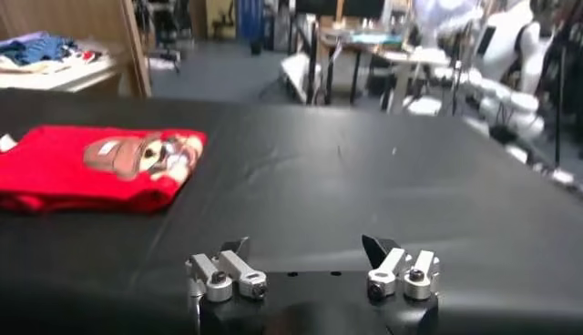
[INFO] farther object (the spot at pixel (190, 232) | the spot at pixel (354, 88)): The spot at pixel (354, 88).
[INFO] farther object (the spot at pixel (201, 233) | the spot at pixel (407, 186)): The spot at pixel (407, 186).
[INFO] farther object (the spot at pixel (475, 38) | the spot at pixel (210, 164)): The spot at pixel (475, 38).
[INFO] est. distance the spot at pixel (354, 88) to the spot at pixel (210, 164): 324.6 cm.
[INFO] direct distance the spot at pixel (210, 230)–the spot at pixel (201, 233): 1.1 cm.
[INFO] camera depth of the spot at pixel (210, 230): 36.7 cm.
